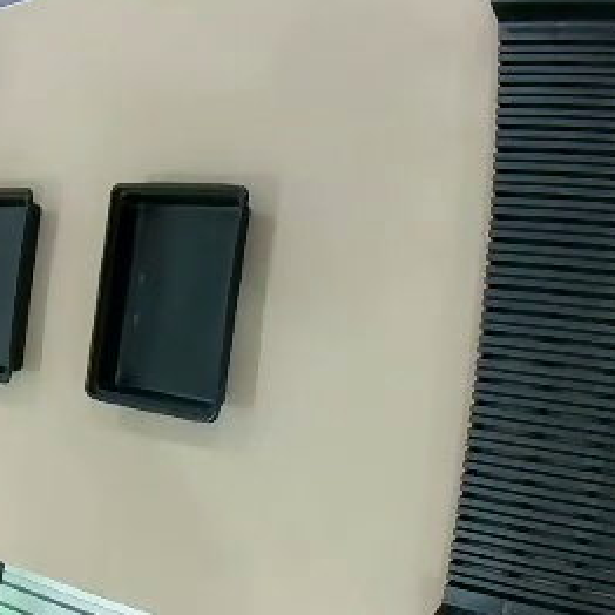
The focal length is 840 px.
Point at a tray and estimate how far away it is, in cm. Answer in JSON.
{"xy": [174, 242], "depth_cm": 71.2}
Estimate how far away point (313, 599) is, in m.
0.648
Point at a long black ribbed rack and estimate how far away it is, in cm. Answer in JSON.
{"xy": [611, 325], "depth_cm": 49.3}
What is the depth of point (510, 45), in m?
0.519
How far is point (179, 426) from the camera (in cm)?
71.7
